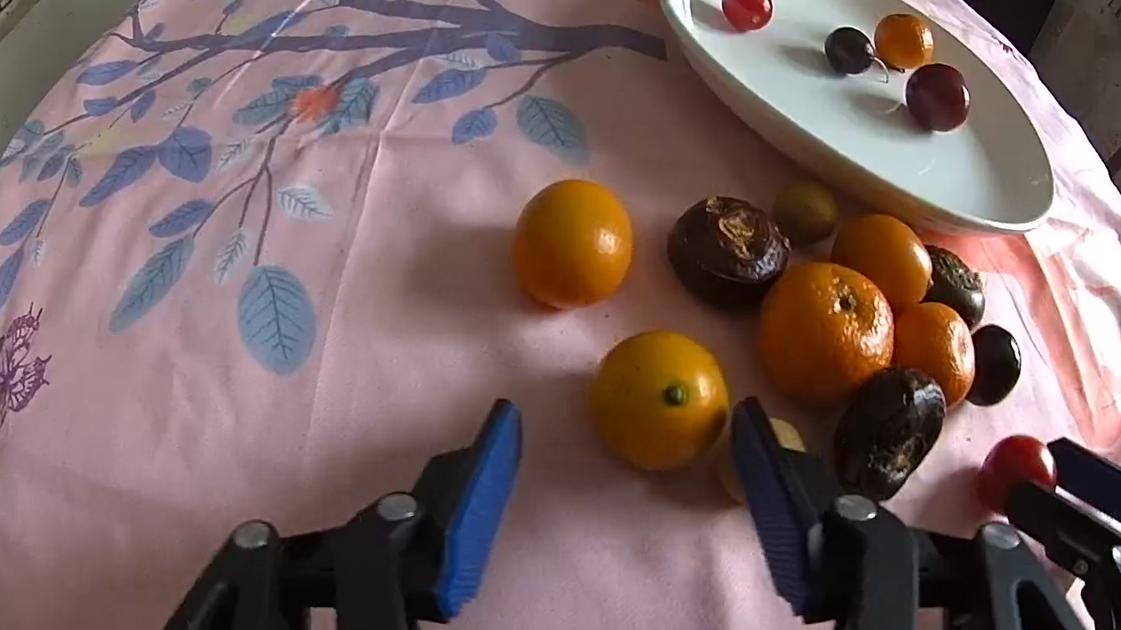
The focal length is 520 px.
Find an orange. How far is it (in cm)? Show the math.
Position in the image: (575, 233)
Endpoints: (572, 180), (572, 307)
Apparent size = 307 - 180 = 127 px
Physical size: about 3.7 cm
Distance = focal length * physical size / apparent size = 520 * 3.7 / 127 = 15.1 cm
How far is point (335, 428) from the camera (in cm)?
12.1
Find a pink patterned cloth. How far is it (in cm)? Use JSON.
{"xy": [249, 221], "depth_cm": 15.0}
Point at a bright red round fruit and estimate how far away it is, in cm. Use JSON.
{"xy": [747, 6], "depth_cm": 24.9}
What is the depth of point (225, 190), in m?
0.16
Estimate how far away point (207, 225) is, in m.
0.15
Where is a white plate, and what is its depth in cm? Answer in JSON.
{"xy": [984, 176], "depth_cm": 24.1}
